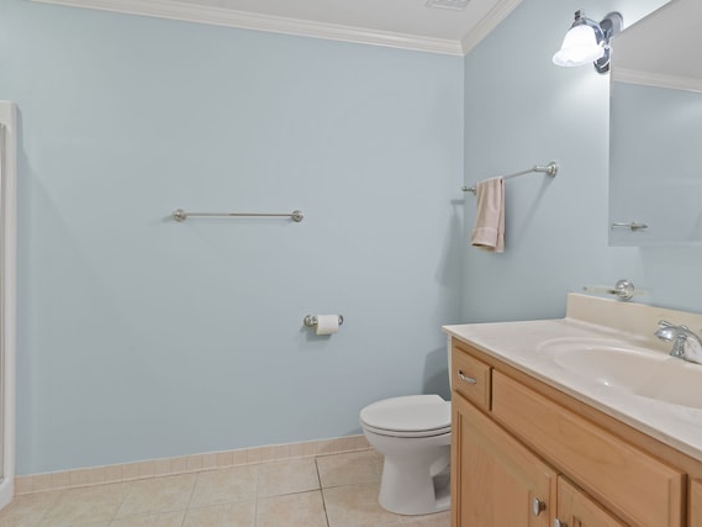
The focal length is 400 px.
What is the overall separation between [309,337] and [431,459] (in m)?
0.85

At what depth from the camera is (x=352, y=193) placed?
7.16 ft

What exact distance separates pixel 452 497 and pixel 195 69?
7.02 ft

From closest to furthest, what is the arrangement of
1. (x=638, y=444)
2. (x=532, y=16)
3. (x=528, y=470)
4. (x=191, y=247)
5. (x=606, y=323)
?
1. (x=638, y=444)
2. (x=528, y=470)
3. (x=606, y=323)
4. (x=532, y=16)
5. (x=191, y=247)

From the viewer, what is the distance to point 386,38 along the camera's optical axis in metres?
2.16

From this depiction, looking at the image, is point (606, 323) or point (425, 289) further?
point (425, 289)

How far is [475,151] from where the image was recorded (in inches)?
85.1

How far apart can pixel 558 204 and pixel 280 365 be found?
60.0 inches

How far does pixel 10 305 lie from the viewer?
183cm

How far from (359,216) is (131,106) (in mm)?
1209

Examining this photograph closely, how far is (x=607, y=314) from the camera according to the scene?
128 centimetres

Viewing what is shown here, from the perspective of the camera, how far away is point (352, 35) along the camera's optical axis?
2129mm

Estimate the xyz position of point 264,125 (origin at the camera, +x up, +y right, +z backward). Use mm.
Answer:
(704, -437, -2079)

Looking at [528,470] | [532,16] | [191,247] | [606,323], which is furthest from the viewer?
[191,247]

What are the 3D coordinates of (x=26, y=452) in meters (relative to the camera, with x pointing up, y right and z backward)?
(-0.86, -1.47, -1.90)

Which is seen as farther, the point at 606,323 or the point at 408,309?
the point at 408,309

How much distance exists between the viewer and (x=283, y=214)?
6.86 feet

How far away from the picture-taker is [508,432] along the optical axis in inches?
40.0

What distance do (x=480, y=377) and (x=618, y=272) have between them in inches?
23.4

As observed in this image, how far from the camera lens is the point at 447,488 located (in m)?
1.81

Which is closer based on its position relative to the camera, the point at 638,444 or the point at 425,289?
the point at 638,444

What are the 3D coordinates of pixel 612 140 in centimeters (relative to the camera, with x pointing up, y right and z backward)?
(40, 84, -126)

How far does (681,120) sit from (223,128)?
1.84 m
